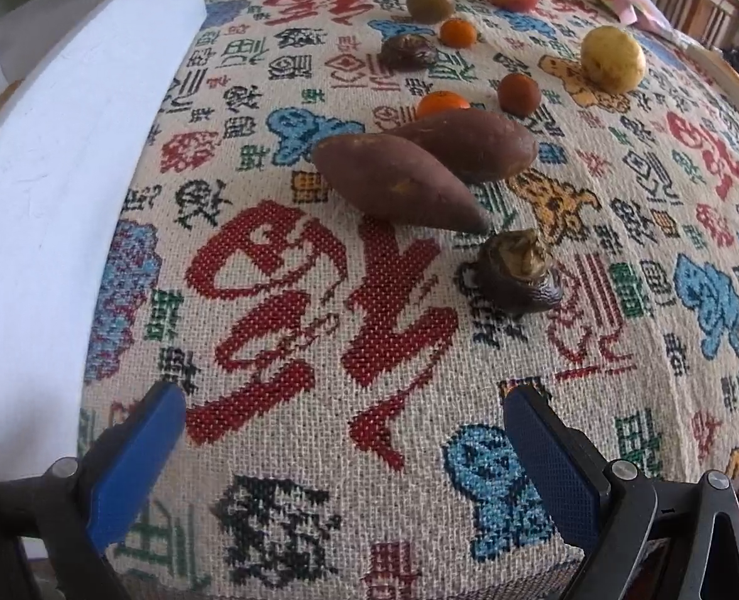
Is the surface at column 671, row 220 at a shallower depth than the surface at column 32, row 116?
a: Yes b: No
b: No
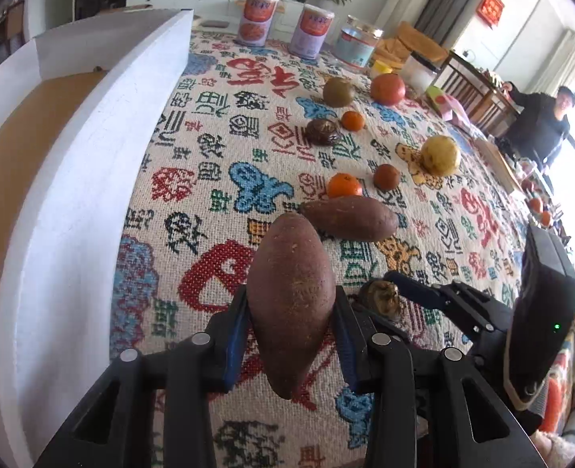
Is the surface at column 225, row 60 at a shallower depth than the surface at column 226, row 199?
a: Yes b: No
b: No
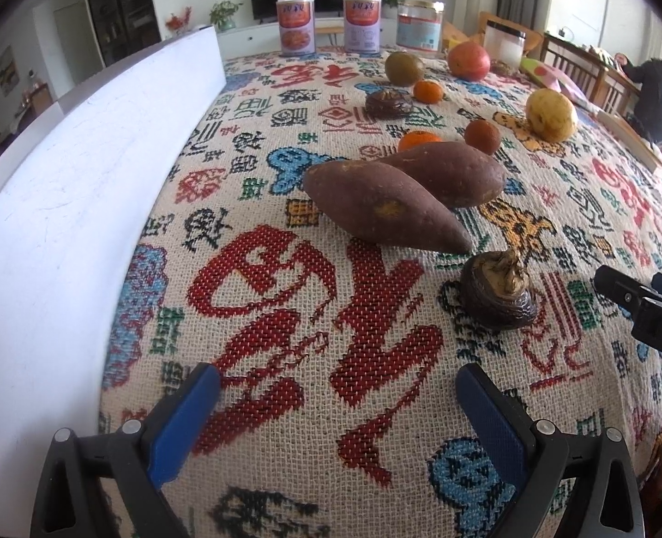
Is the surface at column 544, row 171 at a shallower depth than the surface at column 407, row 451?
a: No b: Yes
a: No
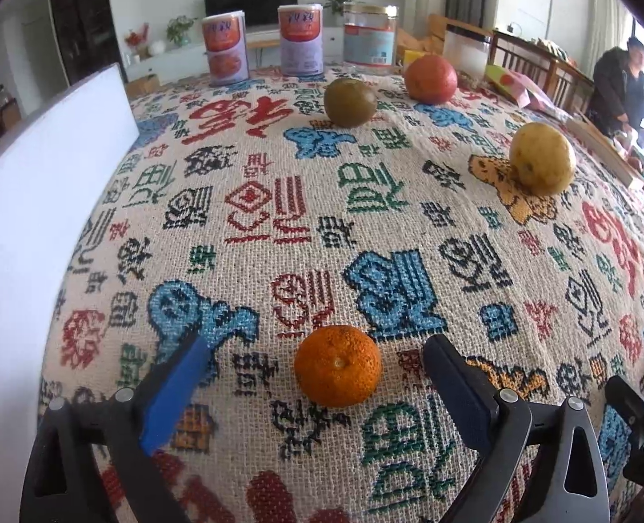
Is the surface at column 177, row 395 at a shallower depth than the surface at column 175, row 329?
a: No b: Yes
b: Yes
